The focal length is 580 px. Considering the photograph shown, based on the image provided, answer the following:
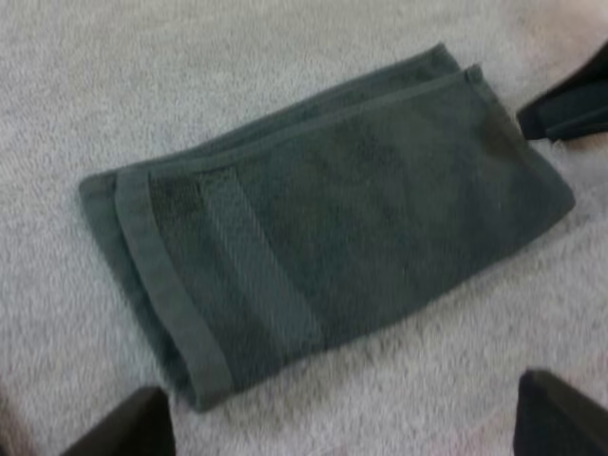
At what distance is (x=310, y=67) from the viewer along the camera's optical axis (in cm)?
36.0

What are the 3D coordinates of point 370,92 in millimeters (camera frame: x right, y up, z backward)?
(34, 92, -366)

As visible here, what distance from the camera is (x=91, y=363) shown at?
0.853 feet

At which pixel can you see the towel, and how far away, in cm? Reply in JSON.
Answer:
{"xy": [238, 257], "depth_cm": 29.9}

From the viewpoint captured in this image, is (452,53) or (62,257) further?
(452,53)

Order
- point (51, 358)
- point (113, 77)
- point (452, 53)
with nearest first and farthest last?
point (51, 358) < point (113, 77) < point (452, 53)

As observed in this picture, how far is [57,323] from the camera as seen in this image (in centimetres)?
26.1

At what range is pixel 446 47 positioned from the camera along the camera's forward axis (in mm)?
398

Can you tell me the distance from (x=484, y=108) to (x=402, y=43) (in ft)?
0.229

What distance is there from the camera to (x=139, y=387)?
262 millimetres

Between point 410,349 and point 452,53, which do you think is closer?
point 410,349

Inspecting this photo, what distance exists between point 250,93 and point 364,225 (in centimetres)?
10.2

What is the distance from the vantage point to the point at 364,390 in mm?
298

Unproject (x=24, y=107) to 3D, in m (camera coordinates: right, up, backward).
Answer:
(-0.146, 0.065, -0.291)

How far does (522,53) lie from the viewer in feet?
1.370

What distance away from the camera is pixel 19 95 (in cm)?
29.2

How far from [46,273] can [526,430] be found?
0.771 feet
